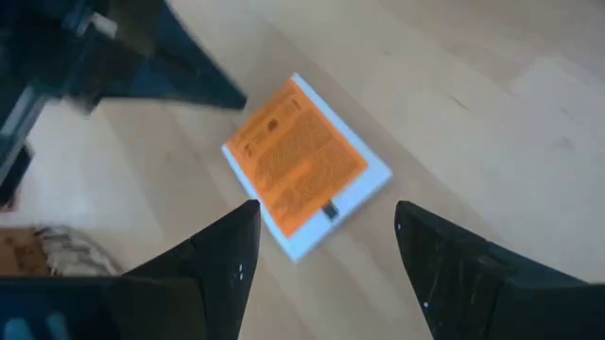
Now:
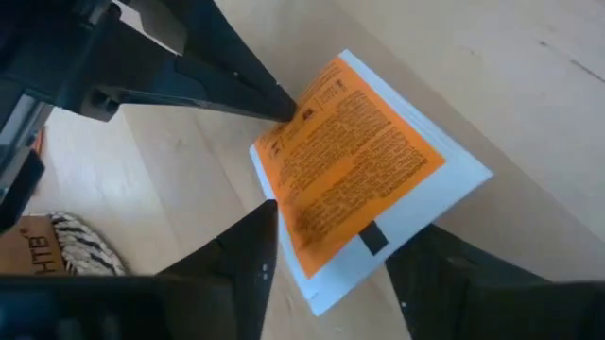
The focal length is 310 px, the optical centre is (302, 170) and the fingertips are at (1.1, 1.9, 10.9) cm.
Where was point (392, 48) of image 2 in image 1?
[329, 75]
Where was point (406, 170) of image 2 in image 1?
[347, 170]
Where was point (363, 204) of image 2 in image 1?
[322, 190]
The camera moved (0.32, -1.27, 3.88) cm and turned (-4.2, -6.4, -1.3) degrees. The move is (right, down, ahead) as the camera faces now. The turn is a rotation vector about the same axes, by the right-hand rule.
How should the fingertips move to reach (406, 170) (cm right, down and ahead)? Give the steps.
In image 1: (347, 170)
Lens distortion: small
Without the rotation = (347, 170) rotated by (4.2, 6.4, 1.3) degrees = (384, 148)
Disparity in x = 384 - 406 = -22 px
Pixels from centre = 384 - 302 = 82 px
Depth = (focal length × move right - pixels from centre × move ahead) / disparity = (310 × 0.32 - 82 × 3.88) / (-22) = (99.2 - 318.16) / (-22) = -218.96 / (-22) = 10.0 cm
Right of the camera = (x - centre x) × depth / focal length = (406 - 302) × 10.0 / 310 = 3.4 cm
Down from the camera = (y - centre y) × depth / focal length = (170 - 170) × 10.0 / 310 = 0.0 cm
Offset = (right, down, depth) - fingertips = (3.4, 0.0, 10.0) - (1.1, 1.9, 10.9) = (2.3, -1.9, -0.9) cm
Would closing now pinch that exact spot? no
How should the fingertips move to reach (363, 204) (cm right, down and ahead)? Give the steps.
In image 1: (322, 190)
Lens distortion: small
Without the rotation = (322, 190) rotated by (4.2, 6.4, 1.3) degrees = (357, 168)
Disparity in y = 168 - 204 = -36 px
Pixels from centre = 168 - 170 = -2 px
Depth = (focal length × move down - pixels from centre × move ahead) / disparity = (310 × (-1.27) - (-2) × 3.88) / (-36) = (-393.7 - (-7.76)) / (-36) = -385.94 / (-36) = 10.7 cm
Right of the camera = (x - centre x) × depth / focal length = (363 - 302) × 10.7 / 310 = 2.1 cm
Down from the camera = (y - centre y) × depth / focal length = (204 - 170) × 10.7 / 310 = 1.2 cm
Offset = (right, down, depth) - fingertips = (2.1, 1.2, 10.7) - (1.1, 1.9, 10.9) = (1.0, -0.7, -0.2) cm
Would closing now pinch that exact spot? yes
